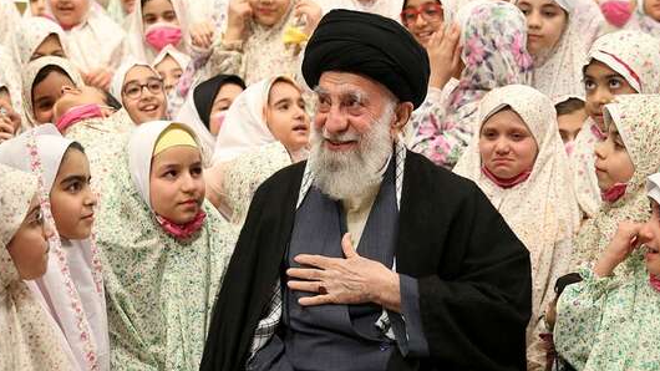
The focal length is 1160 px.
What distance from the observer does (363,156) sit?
364cm

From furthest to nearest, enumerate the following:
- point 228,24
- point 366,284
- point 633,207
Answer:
point 228,24 > point 633,207 > point 366,284

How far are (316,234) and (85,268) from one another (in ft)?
2.99

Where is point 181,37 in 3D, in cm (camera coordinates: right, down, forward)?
(-96, -95, 752)

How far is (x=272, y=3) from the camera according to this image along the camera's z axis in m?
6.25

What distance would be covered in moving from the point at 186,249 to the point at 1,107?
1.78m

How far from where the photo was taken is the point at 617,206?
427cm

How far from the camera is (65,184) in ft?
13.1

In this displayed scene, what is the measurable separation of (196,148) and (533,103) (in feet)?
4.44

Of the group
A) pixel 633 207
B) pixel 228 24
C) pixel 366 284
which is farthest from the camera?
pixel 228 24

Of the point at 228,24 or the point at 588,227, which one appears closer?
the point at 588,227

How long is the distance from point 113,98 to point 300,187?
2.58m

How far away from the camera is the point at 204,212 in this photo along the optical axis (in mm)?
4413

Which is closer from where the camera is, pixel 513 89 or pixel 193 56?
pixel 513 89

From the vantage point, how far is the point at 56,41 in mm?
6735

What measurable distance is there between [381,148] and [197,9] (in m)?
4.46

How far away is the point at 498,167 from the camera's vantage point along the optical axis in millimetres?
4620

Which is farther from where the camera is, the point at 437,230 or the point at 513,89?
the point at 513,89

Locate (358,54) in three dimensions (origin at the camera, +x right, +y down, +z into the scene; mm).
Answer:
(87, -406, 3606)

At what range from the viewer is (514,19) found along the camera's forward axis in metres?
5.52

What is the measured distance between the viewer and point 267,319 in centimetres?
361

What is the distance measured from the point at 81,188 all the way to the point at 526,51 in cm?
244

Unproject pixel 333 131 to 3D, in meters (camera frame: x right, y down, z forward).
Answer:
(0.01, -0.17, 3.65)
